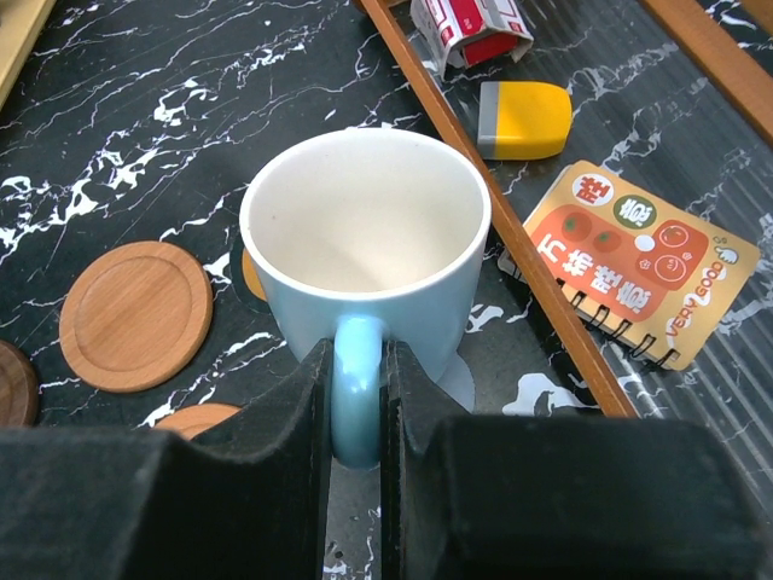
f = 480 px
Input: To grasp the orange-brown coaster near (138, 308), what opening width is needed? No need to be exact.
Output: Around 9 centimeters
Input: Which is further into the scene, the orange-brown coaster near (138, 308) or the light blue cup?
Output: The orange-brown coaster
